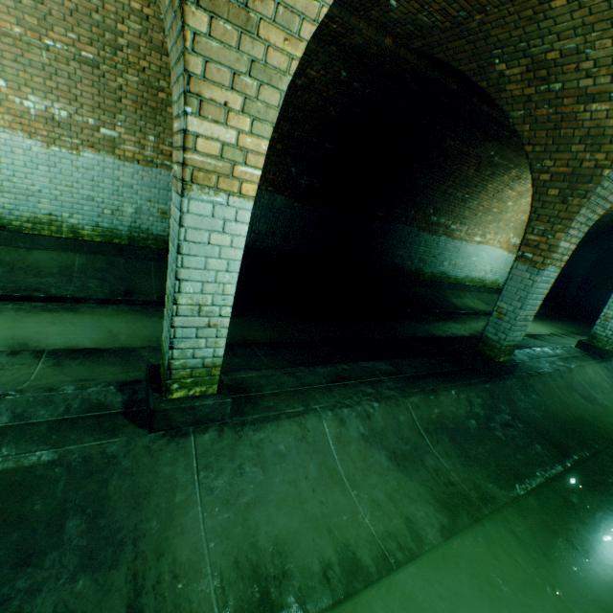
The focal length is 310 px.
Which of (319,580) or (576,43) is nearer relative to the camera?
(319,580)

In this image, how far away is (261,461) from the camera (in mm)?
2602

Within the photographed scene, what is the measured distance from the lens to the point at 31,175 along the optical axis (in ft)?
17.1

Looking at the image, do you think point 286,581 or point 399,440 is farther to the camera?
point 399,440

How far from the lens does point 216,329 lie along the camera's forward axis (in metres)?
2.43

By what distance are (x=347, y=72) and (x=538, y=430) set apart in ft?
21.9

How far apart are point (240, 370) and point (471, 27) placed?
5028mm

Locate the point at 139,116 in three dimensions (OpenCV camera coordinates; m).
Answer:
(-2.99, -3.40, 5.48)

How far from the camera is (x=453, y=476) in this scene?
3197 mm

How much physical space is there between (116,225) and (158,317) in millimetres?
2337

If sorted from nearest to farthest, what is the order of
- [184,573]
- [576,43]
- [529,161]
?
[184,573], [576,43], [529,161]

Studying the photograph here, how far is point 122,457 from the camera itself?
220cm

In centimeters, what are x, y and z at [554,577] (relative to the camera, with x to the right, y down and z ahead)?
(210, 229, 260)

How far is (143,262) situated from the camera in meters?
6.31

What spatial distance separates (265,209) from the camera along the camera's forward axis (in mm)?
7316

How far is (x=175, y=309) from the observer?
221 cm

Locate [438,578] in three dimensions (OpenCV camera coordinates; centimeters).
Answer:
(102, 210, 237)

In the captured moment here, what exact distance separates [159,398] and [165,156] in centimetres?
530

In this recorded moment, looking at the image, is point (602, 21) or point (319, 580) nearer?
point (319, 580)

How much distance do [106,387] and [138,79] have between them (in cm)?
524

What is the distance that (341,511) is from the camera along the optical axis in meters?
2.52

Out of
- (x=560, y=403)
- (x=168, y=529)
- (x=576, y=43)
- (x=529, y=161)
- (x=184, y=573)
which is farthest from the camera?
(x=560, y=403)

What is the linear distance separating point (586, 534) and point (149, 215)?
7974mm
